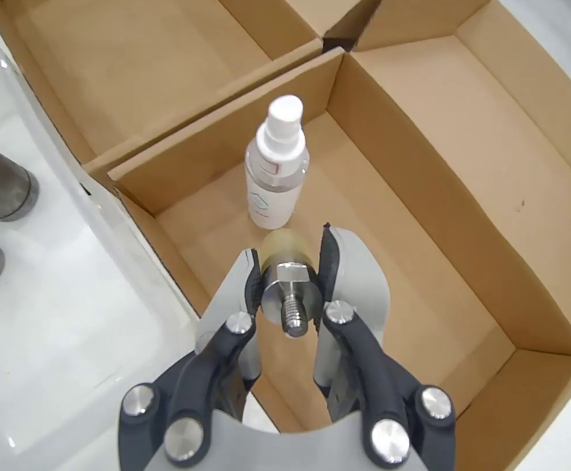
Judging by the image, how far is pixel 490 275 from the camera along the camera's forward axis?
22.9 cm

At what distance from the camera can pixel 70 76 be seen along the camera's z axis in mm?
273

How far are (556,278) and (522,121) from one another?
194mm

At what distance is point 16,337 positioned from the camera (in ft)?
0.711

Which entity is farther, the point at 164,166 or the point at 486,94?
the point at 486,94

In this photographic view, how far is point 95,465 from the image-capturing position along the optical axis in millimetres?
197

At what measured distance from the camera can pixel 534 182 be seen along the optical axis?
24.5cm

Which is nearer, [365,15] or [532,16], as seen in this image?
[365,15]

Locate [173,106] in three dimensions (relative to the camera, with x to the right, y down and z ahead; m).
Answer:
(-0.109, -0.125, 0.273)

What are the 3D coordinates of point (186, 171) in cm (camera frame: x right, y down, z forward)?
(-8.1, -5.2, 22.6)

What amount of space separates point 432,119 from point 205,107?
183mm

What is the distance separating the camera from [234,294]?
0.102m

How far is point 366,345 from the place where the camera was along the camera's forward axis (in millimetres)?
77

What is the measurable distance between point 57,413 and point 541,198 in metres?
0.456

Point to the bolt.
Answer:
(284, 295)

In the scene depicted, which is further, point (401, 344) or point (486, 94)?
point (486, 94)

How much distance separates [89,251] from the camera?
238 mm

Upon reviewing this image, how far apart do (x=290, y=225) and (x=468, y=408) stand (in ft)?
0.763
